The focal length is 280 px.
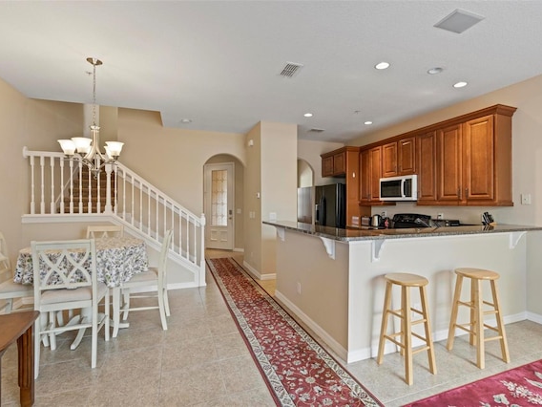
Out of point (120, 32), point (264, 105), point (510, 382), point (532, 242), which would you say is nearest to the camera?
point (510, 382)

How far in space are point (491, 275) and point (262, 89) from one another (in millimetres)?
3064

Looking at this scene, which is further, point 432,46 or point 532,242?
point 532,242

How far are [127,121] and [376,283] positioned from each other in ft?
16.6

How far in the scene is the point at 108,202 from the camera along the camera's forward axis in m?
4.27

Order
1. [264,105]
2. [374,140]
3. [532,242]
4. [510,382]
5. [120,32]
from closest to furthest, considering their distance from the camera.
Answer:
[510,382], [120,32], [532,242], [264,105], [374,140]

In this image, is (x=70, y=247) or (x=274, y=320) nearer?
(x=70, y=247)

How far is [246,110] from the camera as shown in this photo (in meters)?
4.30

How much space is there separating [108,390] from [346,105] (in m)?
4.08

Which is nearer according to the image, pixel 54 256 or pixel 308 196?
pixel 54 256

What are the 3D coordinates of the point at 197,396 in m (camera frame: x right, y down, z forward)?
(-0.50, 1.32, 1.94)

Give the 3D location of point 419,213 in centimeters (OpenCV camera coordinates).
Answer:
(248, 17, 460)

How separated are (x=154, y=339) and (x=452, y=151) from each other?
13.7 feet

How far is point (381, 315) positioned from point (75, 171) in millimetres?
6327

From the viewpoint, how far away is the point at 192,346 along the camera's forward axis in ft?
8.59

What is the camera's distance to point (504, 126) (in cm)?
322

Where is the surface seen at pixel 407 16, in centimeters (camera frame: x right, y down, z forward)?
(104, -141, 209)

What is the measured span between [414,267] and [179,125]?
180 inches

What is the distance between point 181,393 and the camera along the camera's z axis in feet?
6.50

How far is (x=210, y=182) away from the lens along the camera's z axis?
26.3 feet

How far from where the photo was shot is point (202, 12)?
2111 mm

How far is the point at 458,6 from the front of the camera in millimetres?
1959

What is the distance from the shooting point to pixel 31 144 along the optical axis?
4261 mm
